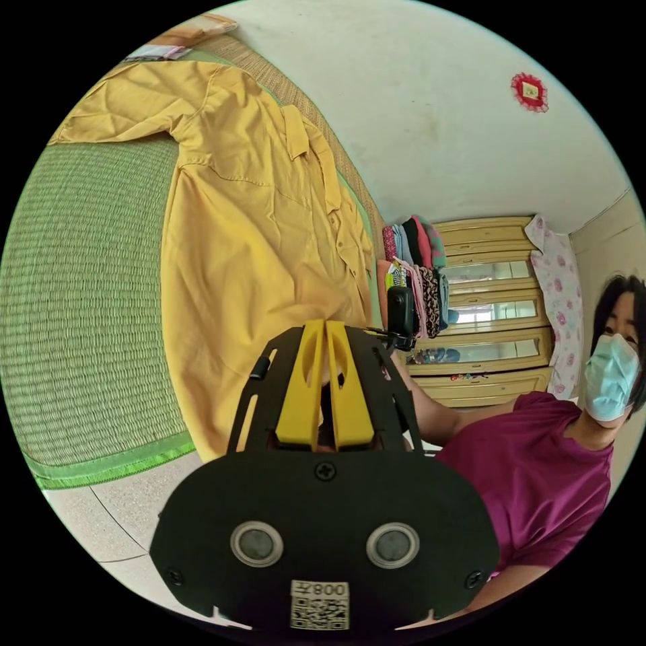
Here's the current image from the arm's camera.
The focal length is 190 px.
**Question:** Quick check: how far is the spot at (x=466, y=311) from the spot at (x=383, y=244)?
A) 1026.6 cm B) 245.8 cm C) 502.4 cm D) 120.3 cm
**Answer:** D) 120.3 cm

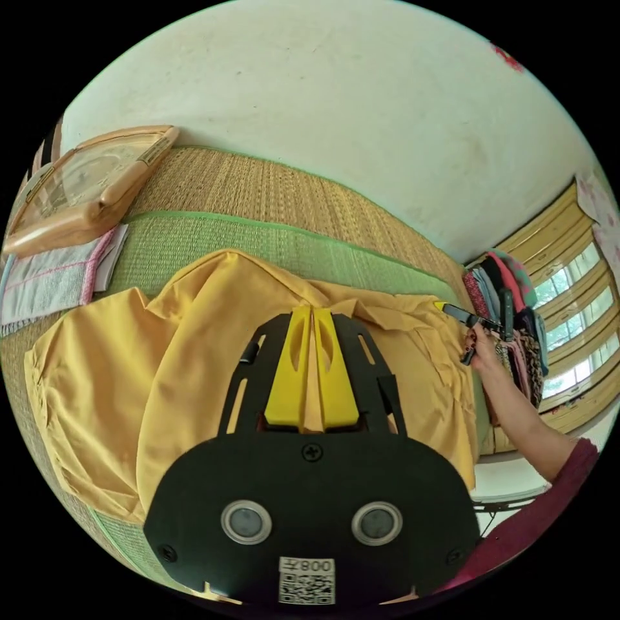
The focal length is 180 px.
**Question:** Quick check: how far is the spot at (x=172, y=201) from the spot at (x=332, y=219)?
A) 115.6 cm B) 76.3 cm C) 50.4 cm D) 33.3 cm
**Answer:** D) 33.3 cm

